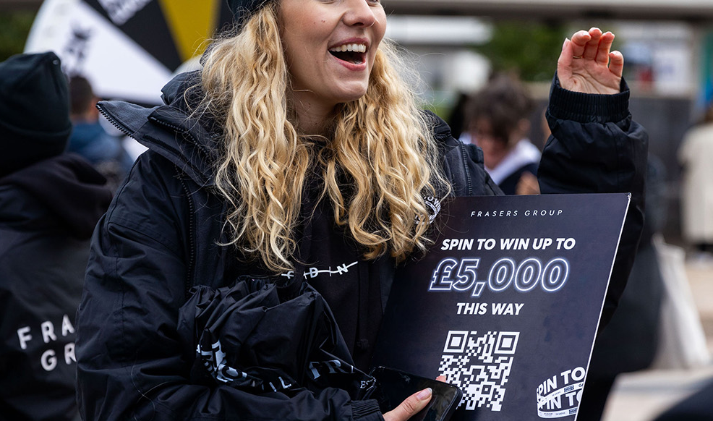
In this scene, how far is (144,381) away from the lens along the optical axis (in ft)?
7.00

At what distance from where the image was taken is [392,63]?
275cm

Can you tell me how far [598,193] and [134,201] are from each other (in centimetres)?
85

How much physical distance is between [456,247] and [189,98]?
2.02ft

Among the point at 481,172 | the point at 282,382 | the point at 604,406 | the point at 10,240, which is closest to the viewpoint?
the point at 282,382

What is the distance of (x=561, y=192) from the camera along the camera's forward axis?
2.41 m

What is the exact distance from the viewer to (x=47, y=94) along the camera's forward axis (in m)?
3.41

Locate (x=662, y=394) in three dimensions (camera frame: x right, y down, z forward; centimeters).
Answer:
(217, 130, 890)

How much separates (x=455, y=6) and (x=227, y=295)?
1358cm

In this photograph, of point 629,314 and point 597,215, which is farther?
point 629,314

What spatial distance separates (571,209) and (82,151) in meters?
4.45

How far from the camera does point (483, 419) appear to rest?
2.15 m

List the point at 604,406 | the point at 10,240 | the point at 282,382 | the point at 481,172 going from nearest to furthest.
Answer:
the point at 282,382 → the point at 481,172 → the point at 10,240 → the point at 604,406

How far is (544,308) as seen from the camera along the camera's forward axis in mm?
2207

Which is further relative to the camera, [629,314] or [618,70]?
[629,314]

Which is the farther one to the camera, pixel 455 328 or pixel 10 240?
pixel 10 240

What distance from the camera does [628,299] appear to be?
512cm

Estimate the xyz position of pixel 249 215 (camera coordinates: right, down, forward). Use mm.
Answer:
(-194, 10, 2250)

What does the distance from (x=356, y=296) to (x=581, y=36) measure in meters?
0.65

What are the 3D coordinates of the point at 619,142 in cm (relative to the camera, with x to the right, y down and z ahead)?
(50, -13, 236)

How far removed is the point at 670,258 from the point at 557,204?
13.4 ft

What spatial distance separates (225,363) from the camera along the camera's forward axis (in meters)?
2.14

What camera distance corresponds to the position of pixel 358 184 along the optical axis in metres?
2.40
